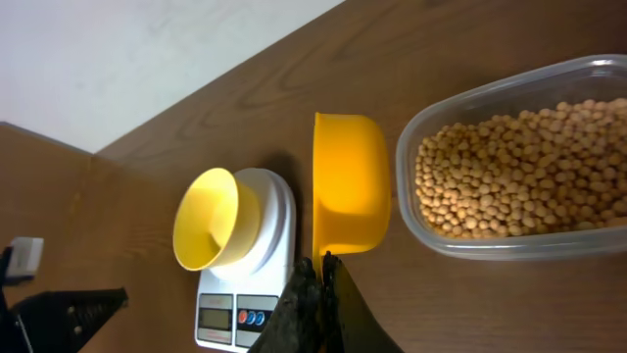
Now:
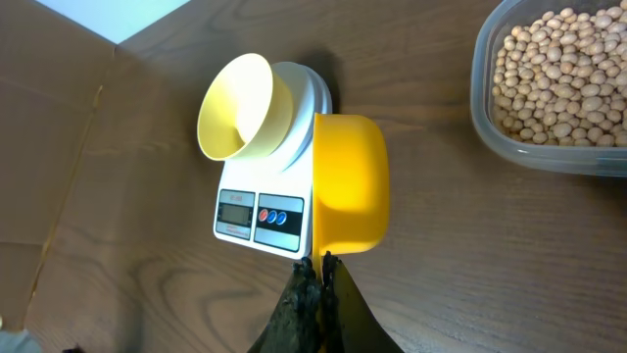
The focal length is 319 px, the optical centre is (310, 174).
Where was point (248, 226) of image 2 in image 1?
[229, 329]
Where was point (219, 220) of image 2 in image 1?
[200, 326]
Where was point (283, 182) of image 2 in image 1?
[258, 282]
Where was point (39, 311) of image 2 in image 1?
out of view
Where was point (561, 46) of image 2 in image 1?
[460, 152]
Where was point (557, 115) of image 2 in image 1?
[466, 209]
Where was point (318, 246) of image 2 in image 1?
on the gripper
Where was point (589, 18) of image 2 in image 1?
[474, 128]
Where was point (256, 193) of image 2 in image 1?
[234, 295]
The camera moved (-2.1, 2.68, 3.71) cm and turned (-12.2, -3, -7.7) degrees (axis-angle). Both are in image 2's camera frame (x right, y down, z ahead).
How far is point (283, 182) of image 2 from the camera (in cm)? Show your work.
Match in image 1: (258, 282)
Lens distortion: small
Corrected for the turn = (258, 282) rotated by (12.2, 3, 7.7) degrees = (268, 204)
Parallax in y = 204 - 182 = 22 px
Pixels from centre = 204 - 174 = 30 px
Depth = (focal length * move down - pixels from centre * move ahead) / parallax = (319 * 2.68 - 30 * 3.71) / 22 = (854.92 - 111.3) / 22 = 743.62 / 22 = 33.8 cm
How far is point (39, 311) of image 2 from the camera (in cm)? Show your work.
Match in image 1: out of view, so can't triangulate
Estimated depth: about 75.5 cm
